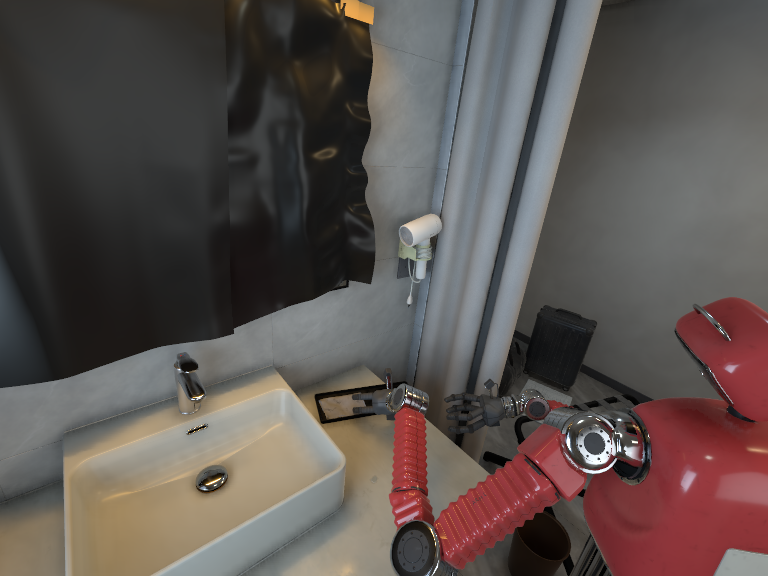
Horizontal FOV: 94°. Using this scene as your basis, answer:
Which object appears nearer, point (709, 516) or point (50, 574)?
point (709, 516)

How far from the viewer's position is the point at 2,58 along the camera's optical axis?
1.713 ft

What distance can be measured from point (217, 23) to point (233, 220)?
370mm

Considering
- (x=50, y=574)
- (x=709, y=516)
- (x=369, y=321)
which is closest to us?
(x=709, y=516)

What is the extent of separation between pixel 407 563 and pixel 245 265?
2.300ft

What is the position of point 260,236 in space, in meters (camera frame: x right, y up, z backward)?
(-0.299, 0.125, -0.873)

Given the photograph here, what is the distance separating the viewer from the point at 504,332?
1102mm

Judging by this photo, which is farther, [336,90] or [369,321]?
[369,321]

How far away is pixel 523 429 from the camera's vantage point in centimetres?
223.8

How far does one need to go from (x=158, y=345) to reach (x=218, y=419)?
0.234 metres

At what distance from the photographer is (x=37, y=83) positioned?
0.555 meters

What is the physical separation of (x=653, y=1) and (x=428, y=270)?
234.2cm

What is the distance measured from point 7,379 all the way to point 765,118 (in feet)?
10.318

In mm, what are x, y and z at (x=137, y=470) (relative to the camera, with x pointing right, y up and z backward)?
(-542, -401, -791)

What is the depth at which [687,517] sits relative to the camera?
1.762ft

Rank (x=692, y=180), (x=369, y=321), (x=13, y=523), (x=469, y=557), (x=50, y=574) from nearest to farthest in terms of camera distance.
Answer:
(x=469, y=557), (x=50, y=574), (x=13, y=523), (x=369, y=321), (x=692, y=180)

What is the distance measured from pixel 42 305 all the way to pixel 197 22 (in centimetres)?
57.3

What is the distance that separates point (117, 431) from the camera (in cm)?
80.9

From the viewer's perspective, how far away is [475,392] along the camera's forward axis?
123.6 centimetres

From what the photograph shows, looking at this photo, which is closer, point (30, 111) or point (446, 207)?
point (30, 111)

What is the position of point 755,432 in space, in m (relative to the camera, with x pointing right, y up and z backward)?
(0.587, -0.228, -0.568)

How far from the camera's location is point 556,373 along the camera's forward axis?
2612mm

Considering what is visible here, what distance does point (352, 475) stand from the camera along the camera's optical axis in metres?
0.912
